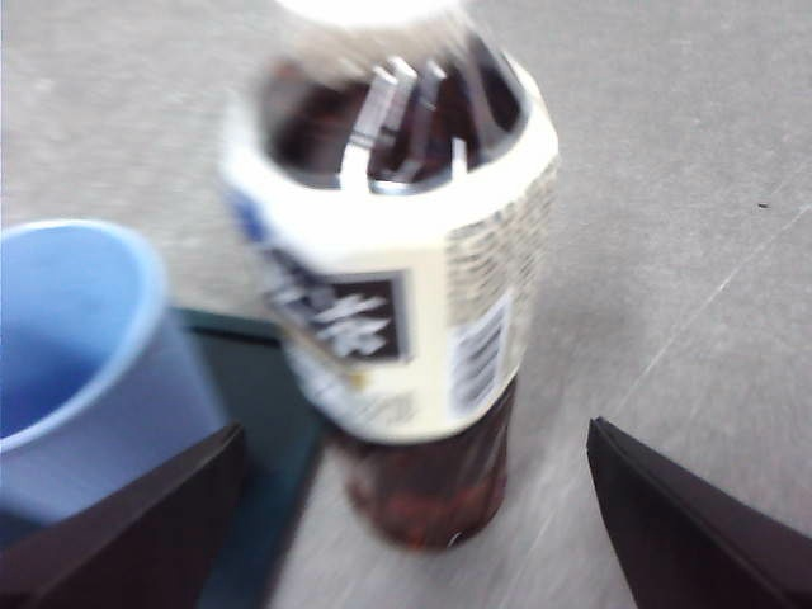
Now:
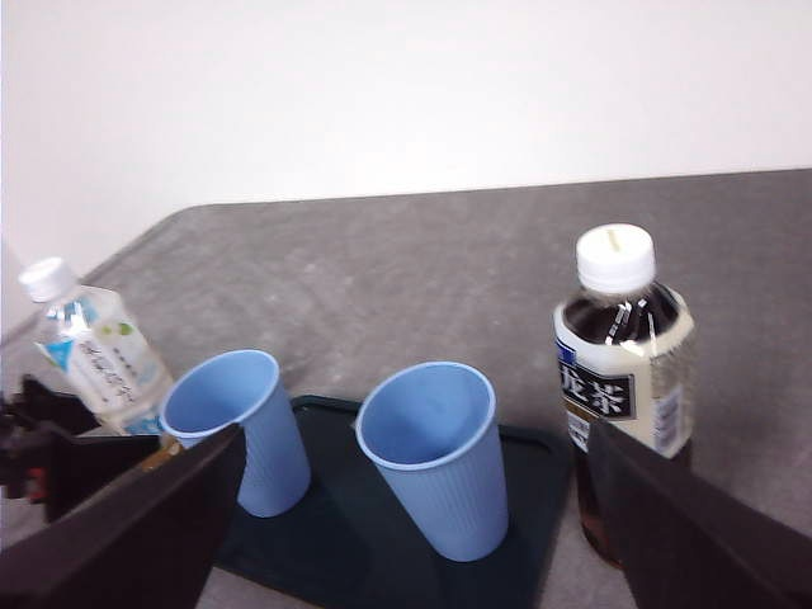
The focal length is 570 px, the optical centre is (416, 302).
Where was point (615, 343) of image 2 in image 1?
[365, 187]
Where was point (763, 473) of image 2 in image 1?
[603, 386]
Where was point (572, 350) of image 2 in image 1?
[261, 205]
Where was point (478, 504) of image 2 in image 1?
hidden
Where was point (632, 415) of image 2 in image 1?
[402, 357]
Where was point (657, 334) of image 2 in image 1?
[472, 166]
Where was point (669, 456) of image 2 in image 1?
[477, 415]
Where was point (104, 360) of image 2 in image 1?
out of view
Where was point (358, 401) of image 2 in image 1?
hidden
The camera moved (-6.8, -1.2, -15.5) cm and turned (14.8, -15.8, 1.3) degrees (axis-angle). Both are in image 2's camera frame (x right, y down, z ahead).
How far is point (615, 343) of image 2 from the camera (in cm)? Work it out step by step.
In image 1: (365, 187)
Lens distortion: small
Without the rotation = (365, 187) rotated by (-14.8, 15.8, -1.3) degrees = (523, 336)
Shift in x = 523 - 615 = -92 px
Pixels from centre = 523 - 416 = 107 px
Depth = (focal length × move right - pixels from centre × move ahead) / shift = (570 × (-6.8) - 107 × (-15.5)) / (-92) = (-3876 - (-1658.5)) / (-92) = -2217.5 / (-92) = 24.1 cm
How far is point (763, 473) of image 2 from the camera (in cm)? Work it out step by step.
In image 1: (603, 386)
Lens distortion: small
Without the rotation = (603, 386) rotated by (-14.8, 15.8, -1.3) degrees = (831, 566)
Shift in y = 566 - 473 = 93 px
Pixels from centre = 566 - 302 = 264 px
Depth = (focal length × move down - pixels from centre × move ahead) / shift = (570 × (-1.2) - 264 × (-15.5)) / 93 = (-684 - (-4092)) / 93 = 3408 / 93 = 36.6 cm
